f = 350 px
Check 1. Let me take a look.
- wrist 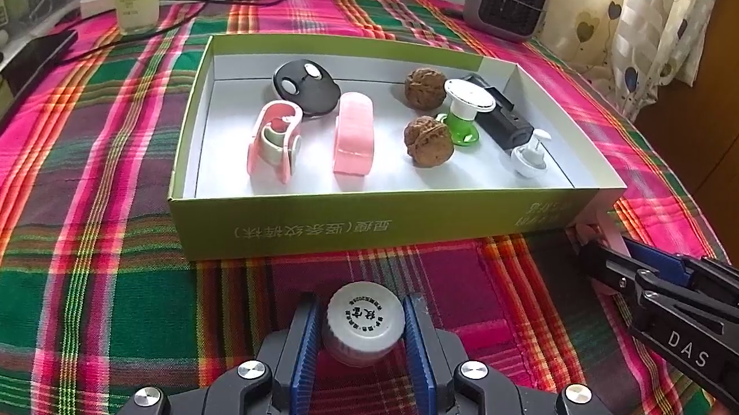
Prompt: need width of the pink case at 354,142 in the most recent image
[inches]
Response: 0.7

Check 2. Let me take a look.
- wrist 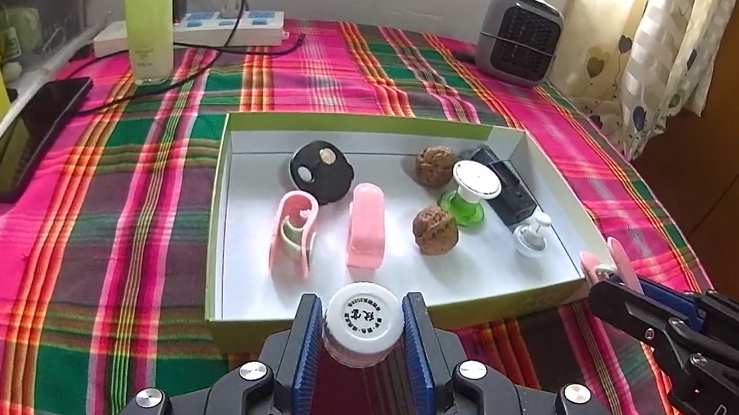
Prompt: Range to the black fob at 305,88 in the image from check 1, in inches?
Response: 7.5

